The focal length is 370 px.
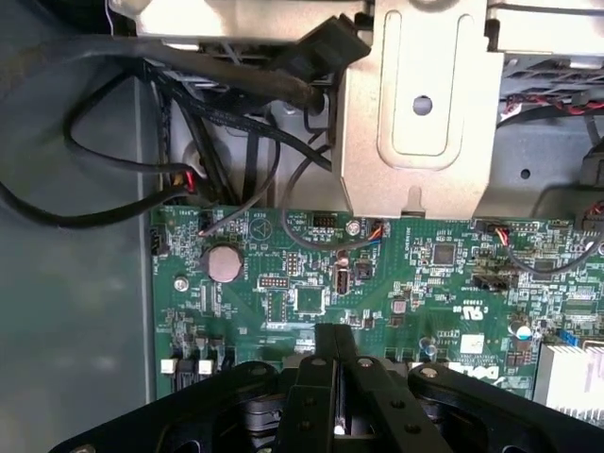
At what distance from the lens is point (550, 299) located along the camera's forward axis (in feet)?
0.692

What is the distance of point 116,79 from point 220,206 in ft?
0.251

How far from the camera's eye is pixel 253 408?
0.315 ft

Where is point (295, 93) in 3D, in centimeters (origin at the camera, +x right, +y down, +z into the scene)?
(-0.2, -4.2, 11.4)

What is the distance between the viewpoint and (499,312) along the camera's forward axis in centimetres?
21.2

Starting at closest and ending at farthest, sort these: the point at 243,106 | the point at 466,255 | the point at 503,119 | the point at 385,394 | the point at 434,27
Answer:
the point at 385,394, the point at 434,27, the point at 243,106, the point at 503,119, the point at 466,255

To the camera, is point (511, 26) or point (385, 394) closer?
point (385, 394)

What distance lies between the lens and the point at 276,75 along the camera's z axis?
0.362ft

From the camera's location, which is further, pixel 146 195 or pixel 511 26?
pixel 146 195

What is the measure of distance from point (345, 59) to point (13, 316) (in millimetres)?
122

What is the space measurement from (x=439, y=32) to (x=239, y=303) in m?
0.161

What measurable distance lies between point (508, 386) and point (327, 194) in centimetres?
15.8

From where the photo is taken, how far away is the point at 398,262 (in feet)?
0.678

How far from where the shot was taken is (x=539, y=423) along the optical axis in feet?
0.258

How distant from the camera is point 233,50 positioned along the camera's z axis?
4.99 inches

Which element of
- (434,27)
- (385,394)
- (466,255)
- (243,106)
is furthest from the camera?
(466,255)

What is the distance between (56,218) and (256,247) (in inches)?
4.11

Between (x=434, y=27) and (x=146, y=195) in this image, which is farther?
(x=146, y=195)

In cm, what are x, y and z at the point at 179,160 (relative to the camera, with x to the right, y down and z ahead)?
(-7.0, -4.0, 21.3)

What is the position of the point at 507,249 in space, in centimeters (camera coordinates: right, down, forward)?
(10.5, 1.0, 18.9)

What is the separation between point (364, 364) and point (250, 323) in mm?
114

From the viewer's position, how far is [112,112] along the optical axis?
0.524ft

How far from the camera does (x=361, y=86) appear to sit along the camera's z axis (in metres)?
0.113
